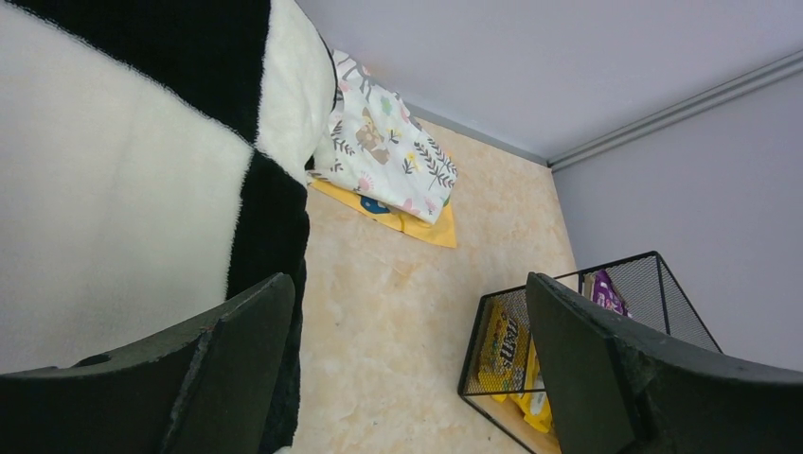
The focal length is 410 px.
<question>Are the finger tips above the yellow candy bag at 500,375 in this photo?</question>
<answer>yes</answer>
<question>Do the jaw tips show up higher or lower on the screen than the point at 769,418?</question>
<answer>higher</answer>
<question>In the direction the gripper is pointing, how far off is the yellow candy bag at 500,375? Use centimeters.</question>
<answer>10.9</answer>
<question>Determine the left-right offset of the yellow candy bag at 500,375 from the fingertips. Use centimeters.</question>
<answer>right by 11.7</answer>
